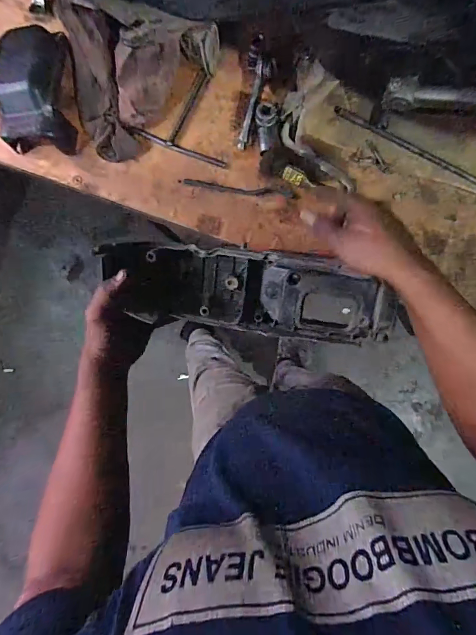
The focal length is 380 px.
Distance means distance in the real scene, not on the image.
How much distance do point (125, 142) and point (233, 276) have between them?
27.6 cm

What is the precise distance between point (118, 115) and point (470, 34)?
0.466m

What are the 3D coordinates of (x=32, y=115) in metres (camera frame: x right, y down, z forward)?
(-0.296, -0.292, 0.524)

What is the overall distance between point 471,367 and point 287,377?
2.563ft

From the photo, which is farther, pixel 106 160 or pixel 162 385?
pixel 162 385

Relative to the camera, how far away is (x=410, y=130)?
20.79 inches

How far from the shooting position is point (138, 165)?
0.570m

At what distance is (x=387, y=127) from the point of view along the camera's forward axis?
529 mm

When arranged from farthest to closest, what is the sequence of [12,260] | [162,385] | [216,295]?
[12,260] > [162,385] > [216,295]

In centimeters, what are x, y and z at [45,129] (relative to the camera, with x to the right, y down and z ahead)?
(-28.1, -27.6, 53.4)

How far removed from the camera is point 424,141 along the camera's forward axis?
1.742ft

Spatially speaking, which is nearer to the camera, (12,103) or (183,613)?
(183,613)

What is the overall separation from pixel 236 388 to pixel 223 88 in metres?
0.538

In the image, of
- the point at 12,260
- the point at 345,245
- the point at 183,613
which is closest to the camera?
the point at 183,613

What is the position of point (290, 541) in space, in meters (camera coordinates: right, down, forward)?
(0.032, 0.133, 0.242)

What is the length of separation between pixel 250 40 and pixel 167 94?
0.474ft

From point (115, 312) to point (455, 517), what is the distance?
364 mm

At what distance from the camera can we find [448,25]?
0.224 metres

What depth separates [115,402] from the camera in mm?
457

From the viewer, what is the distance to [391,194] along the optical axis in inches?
21.06

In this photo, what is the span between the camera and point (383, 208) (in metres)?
0.402

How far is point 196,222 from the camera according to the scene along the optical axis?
0.559 metres
